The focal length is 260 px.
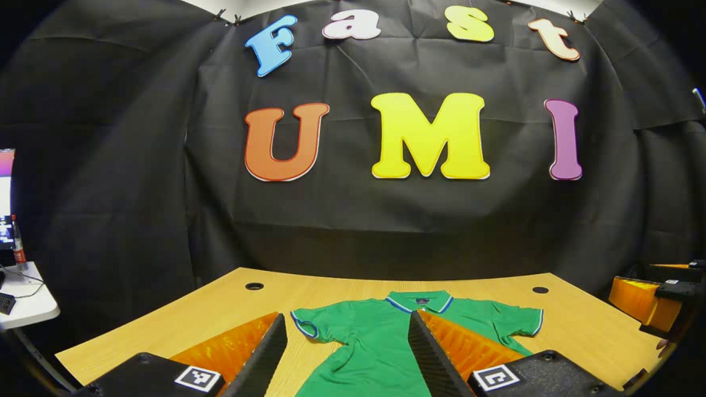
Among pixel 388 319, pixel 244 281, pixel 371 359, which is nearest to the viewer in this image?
pixel 371 359

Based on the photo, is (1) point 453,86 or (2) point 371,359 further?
(1) point 453,86

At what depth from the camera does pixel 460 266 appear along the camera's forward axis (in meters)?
0.666

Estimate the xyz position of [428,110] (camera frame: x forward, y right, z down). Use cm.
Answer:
(69.3, 22.3, -29.8)

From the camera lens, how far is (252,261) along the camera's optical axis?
79.3 cm

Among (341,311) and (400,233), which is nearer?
(341,311)

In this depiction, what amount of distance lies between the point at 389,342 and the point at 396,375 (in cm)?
9.0

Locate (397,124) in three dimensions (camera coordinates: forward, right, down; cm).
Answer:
(71.1, 13.0, -24.8)

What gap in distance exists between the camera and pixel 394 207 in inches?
27.09

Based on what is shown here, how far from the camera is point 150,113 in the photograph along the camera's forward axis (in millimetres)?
636

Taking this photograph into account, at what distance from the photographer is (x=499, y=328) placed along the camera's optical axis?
1.203ft

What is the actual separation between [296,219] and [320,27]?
860mm

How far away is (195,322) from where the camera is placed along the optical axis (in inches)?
15.71

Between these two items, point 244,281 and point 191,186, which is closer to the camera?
point 244,281

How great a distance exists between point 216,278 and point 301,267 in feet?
1.182

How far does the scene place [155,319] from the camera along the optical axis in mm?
368

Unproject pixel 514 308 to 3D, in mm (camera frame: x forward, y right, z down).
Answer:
(436, 362, 272)

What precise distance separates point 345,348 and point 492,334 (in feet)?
0.882

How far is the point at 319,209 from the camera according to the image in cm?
73.1

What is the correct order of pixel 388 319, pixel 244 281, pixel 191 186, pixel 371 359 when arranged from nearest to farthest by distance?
pixel 371 359 → pixel 388 319 → pixel 244 281 → pixel 191 186

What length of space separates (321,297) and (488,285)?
457 millimetres

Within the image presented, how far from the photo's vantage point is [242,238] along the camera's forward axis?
0.778 m

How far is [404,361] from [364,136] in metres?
0.652
